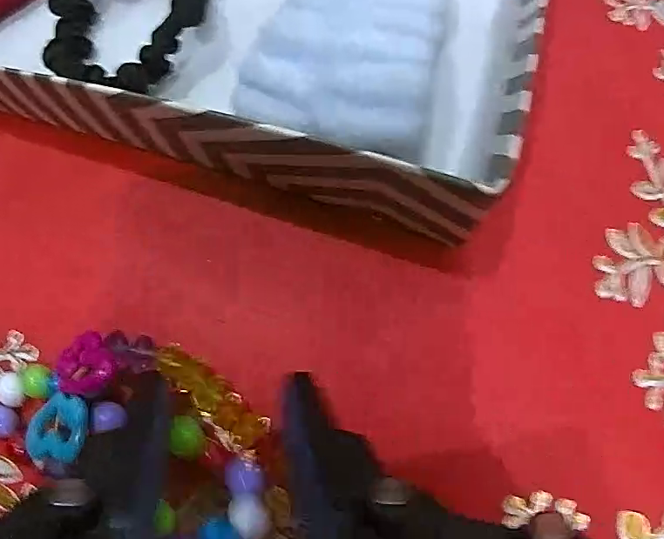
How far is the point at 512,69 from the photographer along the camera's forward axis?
0.127 m

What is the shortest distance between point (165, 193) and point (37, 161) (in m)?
0.047

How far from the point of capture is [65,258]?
0.140 meters

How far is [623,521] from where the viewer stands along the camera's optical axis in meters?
0.121

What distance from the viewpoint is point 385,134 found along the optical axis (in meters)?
0.110

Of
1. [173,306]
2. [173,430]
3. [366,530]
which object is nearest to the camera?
[366,530]

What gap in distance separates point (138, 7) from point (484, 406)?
167 mm

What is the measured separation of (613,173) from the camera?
149 mm

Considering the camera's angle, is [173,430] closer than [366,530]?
No

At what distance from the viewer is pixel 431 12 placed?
0.111 m

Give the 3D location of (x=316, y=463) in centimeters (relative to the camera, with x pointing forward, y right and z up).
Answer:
(8.9, -0.2, -3.3)

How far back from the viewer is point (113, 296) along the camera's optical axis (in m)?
0.137

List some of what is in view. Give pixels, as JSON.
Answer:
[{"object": "bead bracelet", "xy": [106, 414]}]

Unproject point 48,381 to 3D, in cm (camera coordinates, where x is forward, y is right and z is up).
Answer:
(12.1, -7.1, -3.0)

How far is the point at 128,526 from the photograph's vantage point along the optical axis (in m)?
0.069

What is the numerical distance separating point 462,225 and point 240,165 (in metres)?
0.057

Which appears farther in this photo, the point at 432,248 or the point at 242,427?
the point at 432,248

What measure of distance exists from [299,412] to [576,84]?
0.136 m
